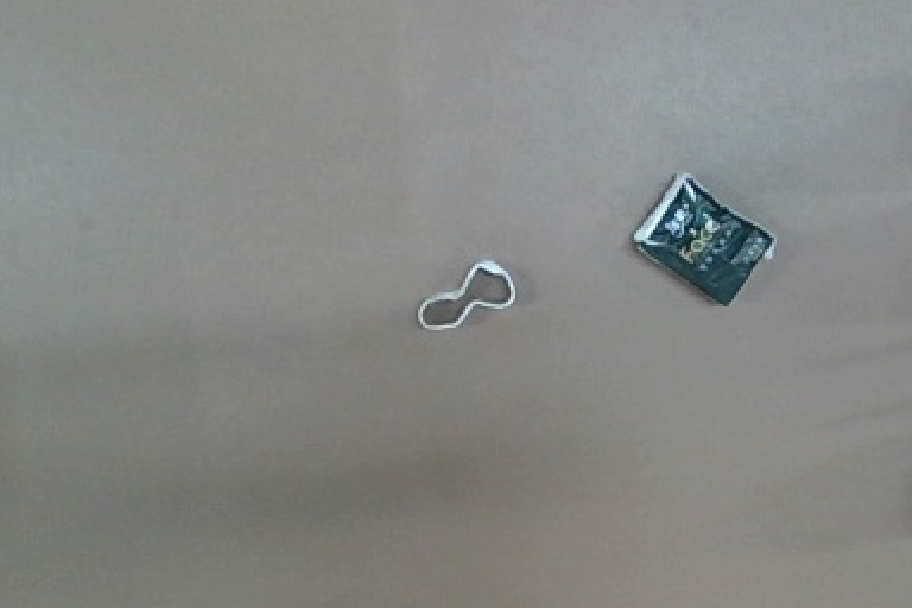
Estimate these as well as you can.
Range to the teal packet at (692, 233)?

59.1 cm

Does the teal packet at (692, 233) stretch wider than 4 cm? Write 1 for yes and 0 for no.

1

